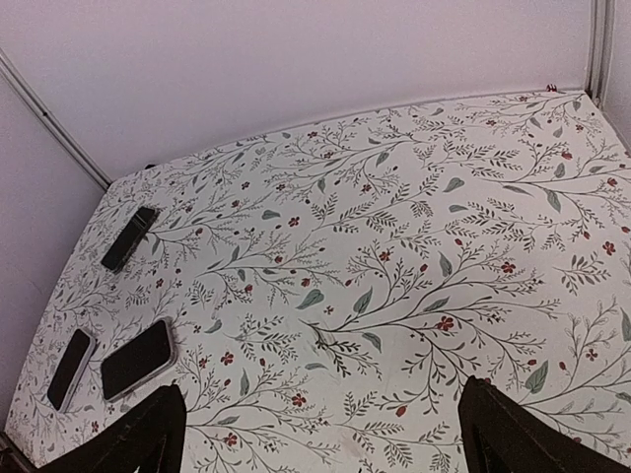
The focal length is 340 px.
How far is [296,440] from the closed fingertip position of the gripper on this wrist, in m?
0.239

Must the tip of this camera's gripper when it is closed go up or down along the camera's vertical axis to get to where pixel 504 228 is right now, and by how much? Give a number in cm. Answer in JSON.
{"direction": "up", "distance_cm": 6.0}

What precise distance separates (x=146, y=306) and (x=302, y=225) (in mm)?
272

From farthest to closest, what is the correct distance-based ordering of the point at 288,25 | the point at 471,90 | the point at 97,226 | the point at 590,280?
the point at 97,226 > the point at 471,90 > the point at 288,25 > the point at 590,280

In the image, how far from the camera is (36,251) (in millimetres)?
631

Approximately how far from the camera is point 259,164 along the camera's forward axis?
570 mm

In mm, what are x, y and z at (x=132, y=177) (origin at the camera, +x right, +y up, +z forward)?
(-472, 147, 764)

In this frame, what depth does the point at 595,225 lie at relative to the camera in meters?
0.290

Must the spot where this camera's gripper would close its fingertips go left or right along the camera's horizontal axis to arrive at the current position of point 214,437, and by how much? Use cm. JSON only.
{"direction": "left", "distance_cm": 11.2}

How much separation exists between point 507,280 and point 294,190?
0.318m

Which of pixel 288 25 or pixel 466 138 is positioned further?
pixel 288 25

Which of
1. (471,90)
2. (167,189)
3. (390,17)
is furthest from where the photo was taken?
(167,189)

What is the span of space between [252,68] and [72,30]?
1.352 ft

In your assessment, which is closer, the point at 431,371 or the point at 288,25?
the point at 431,371

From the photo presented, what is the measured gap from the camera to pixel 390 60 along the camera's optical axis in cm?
49.5

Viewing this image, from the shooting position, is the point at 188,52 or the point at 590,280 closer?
the point at 590,280

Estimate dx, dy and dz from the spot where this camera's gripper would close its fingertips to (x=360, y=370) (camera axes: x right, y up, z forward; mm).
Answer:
(40, -78, 212)

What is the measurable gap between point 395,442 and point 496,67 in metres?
0.558

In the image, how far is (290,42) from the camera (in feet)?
1.621

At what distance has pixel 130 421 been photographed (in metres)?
0.069

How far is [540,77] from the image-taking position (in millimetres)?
449

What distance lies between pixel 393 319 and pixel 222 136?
0.536 meters

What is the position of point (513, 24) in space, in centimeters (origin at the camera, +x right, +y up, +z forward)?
(30.7, 33.0, 39.2)

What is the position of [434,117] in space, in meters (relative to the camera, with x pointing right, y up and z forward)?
(0.185, 0.185, 0.487)

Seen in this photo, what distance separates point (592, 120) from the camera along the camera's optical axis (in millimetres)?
371

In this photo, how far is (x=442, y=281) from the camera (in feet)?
1.083

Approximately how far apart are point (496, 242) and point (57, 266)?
0.938 m
